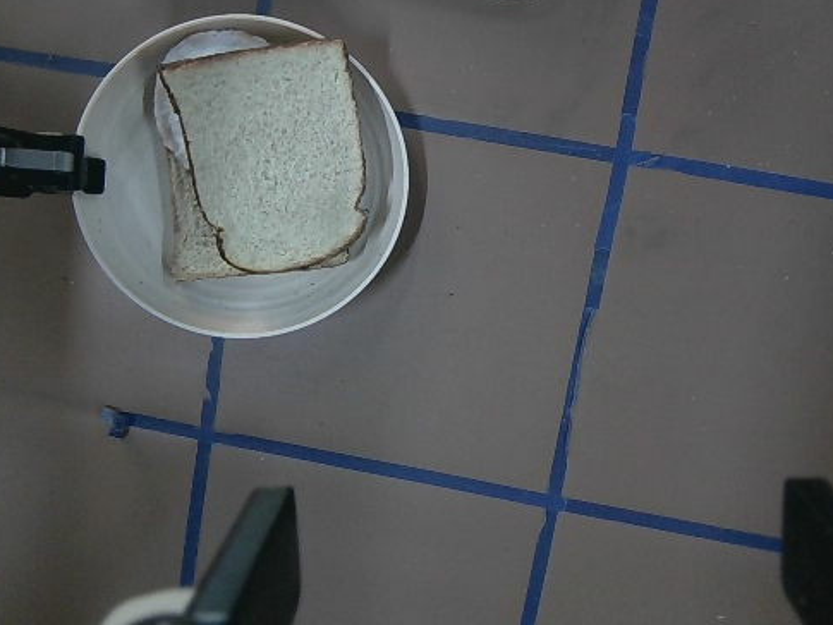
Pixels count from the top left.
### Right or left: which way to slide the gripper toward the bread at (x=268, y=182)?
Hmm, left.

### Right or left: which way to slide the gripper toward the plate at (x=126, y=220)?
Hmm, left.

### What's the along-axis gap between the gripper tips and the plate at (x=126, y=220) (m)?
About 0.367m, forward only.

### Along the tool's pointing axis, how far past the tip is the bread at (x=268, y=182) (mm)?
338mm or so.

